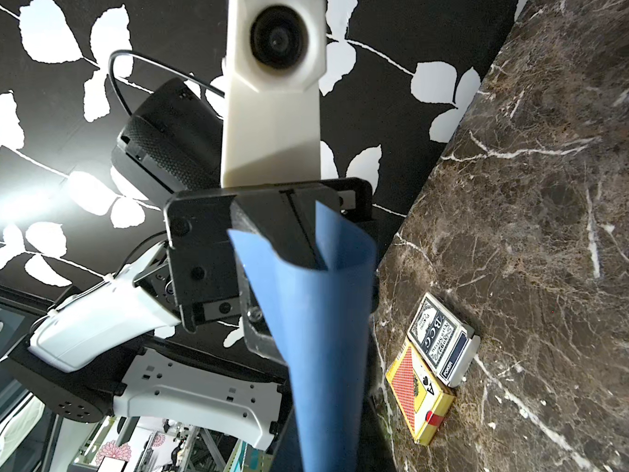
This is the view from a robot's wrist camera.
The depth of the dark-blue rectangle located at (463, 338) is 348 millimetres.
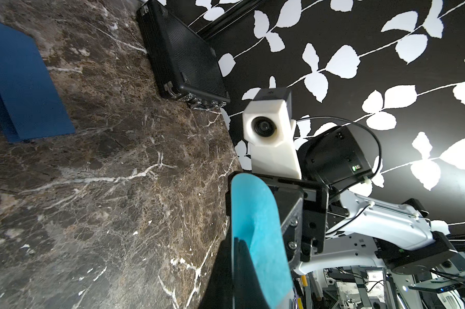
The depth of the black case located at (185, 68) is 419 millimetres.
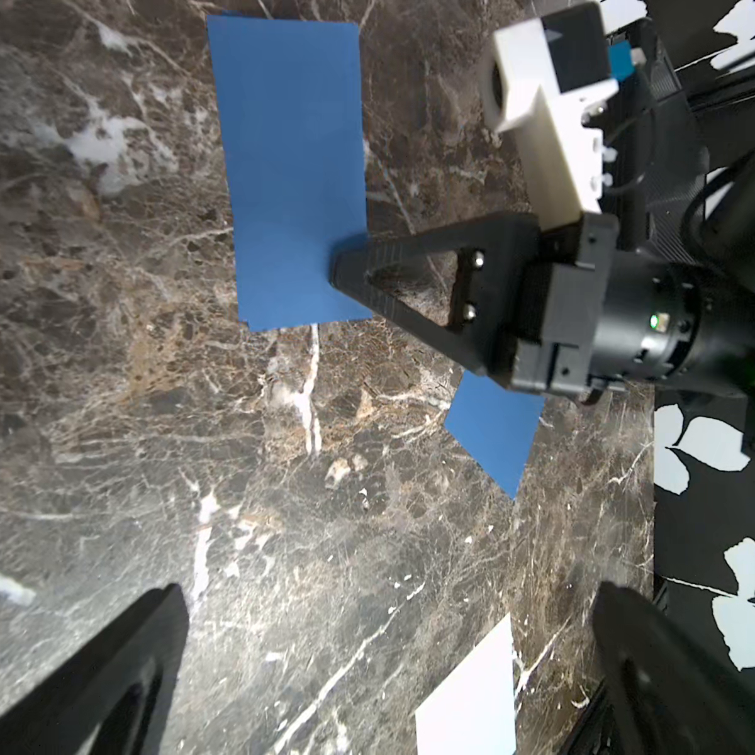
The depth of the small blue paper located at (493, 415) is 327 millimetres.
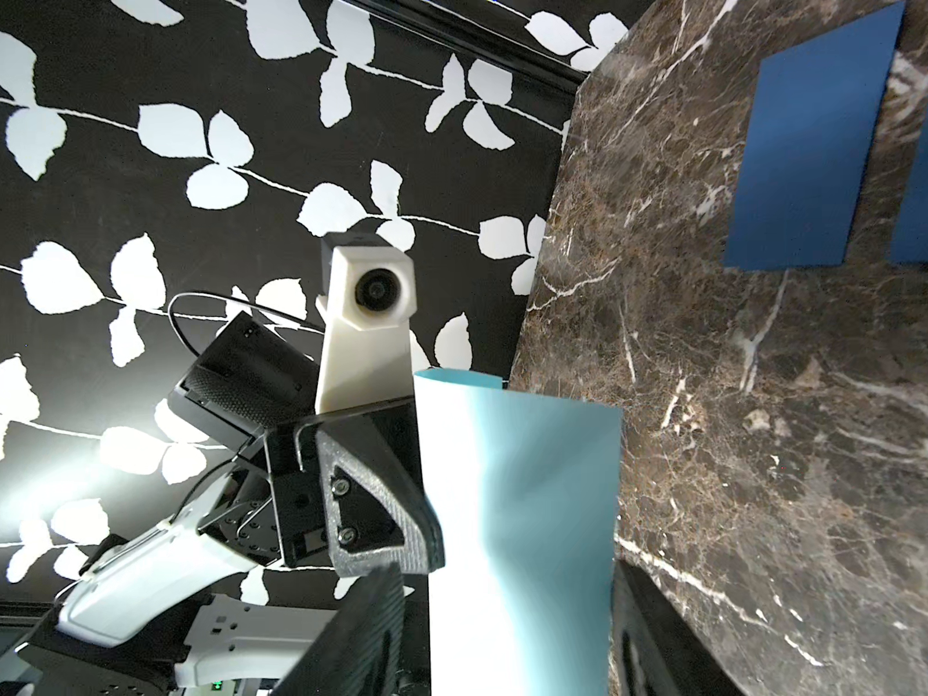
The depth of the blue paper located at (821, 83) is 211 millimetres.
